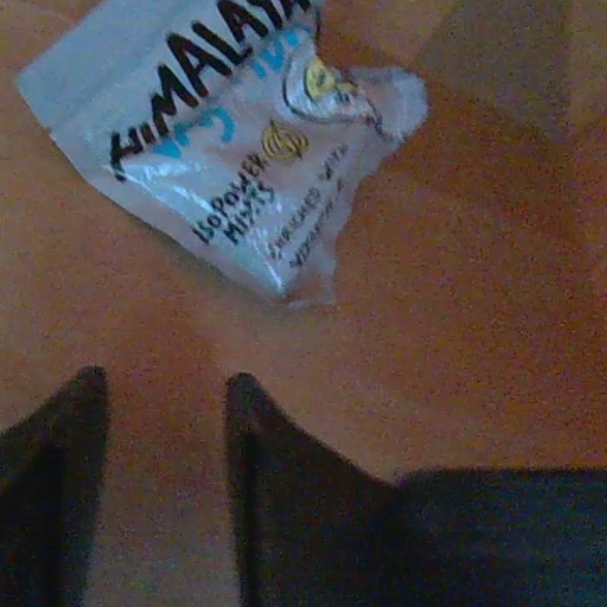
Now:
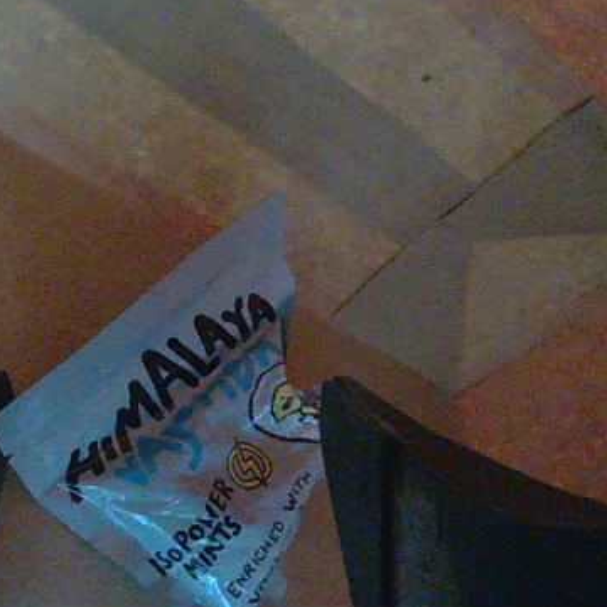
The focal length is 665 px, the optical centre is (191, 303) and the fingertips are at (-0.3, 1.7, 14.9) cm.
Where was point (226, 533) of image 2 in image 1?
[260, 198]
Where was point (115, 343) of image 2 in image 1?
[132, 19]
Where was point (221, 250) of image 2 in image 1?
out of view
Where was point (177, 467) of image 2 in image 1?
[209, 139]
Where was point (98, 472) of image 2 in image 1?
[137, 152]
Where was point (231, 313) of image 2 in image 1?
out of view
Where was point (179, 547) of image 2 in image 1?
[217, 213]
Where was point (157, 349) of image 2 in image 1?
[182, 34]
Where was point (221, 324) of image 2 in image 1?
[248, 9]
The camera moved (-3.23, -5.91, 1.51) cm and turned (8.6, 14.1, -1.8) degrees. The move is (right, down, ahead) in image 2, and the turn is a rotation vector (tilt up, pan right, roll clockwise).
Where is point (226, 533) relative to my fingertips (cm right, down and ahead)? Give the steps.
Same point in image 1: (260, 198)
Lens distortion: small
Without the rotation = (260, 198) rotated by (-8.6, -14.1, 1.8) degrees = (97, 299)
Shift in y = 299 - 533 = -234 px
Pixels from centre = 299 - 303 = -4 px
Depth = (focal length × move down - pixels from centre × move ahead) / shift = (665 × (-5.91) - (-4) × 1.51) / (-234) = (-3930.15 - (-6.04)) / (-234) = -3924.11 / (-234) = 16.8 cm
Right of the camera = (x - centre x) × depth / focal length = (226 - 191) × 16.8 / 665 = 0.9 cm
Down from the camera = (y - centre y) × depth / focal length = (533 - 303) × 16.8 / 665 = 5.8 cm
From the fingertips = (right, down, depth) - fingertips = (0.9, 5.8, 16.8) - (-0.3, 1.7, 14.9) = (1.2, 4.1, 1.9) cm
If I closed now, would that point be between the fingertips? no
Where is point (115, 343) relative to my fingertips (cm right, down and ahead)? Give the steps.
Same point in image 1: (132, 19)
Lens distortion: small
Without the rotation = (132, 19) rotated by (-8.6, -14.1, 1.8) degrees = (-25, 116)
Shift in y = 116 - 343 = -227 px
Pixels from centre = 116 - 303 = -187 px
Depth = (focal length × move down - pixels from centre × move ahead) / shift = (665 × (-5.91) - (-187) × 1.51) / (-227) = (-3930.15 - (-282.37)) / (-227) = -3647.78 / (-227) = 16.1 cm
Right of the camera = (x - centre x) × depth / focal length = (115 - 191) × 16.1 / 665 = -1.8 cm
Down from the camera = (y - centre y) × depth / focal length = (343 - 303) × 16.1 / 665 = 1.0 cm
From the fingertips = (right, down, depth) - fingertips = (-1.8, 1.0, 16.1) - (-0.3, 1.7, 14.9) = (-1.5, -0.7, 1.2) cm
If I closed now, would that point be between the fingertips? maybe
